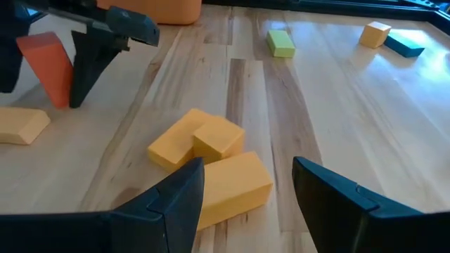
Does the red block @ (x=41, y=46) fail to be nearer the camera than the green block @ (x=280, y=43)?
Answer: no
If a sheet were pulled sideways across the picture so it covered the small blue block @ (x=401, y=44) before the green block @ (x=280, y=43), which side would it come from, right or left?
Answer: right
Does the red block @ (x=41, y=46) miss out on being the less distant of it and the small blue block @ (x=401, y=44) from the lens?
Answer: no
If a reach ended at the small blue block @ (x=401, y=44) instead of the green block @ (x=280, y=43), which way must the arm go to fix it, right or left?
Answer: left
